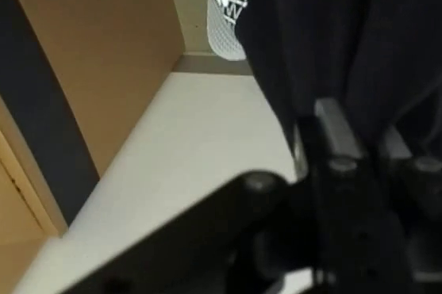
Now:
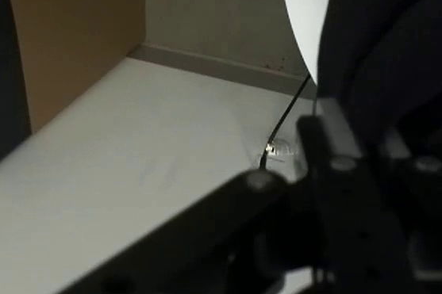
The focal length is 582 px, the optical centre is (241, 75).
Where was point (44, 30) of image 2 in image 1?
[87, 79]
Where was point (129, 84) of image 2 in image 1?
[179, 100]
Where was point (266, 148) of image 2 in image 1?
hidden
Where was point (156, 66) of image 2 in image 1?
[201, 75]
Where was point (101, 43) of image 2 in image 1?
[143, 69]
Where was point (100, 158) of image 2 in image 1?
[170, 192]
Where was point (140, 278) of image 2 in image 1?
on the gripper
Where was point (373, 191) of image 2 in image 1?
on the gripper
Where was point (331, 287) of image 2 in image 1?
on the gripper
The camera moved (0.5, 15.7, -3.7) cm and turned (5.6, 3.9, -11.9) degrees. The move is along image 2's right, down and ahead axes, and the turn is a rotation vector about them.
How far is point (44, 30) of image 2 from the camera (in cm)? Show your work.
In image 1: (87, 79)
Lens distortion: small
Corrected for the turn = (87, 79) rotated by (-5.6, -3.9, 11.9) degrees = (40, 100)
Disparity in y = 100 − 30 = 70 px
Pixels from centre = 100 − 75 = 25 px
Depth = (focal length × move down − pixels from centre × move ahead) ÷ disparity = (582 × 15.7 − 25 × (-3.7)) ÷ 70 = (9137.4 − (-92.5)) ÷ 70 = 9229.9 ÷ 70 = 131.9 cm
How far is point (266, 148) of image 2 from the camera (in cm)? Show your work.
In image 1: hidden, so can't triangulate
Depth ≈ 137.7 cm
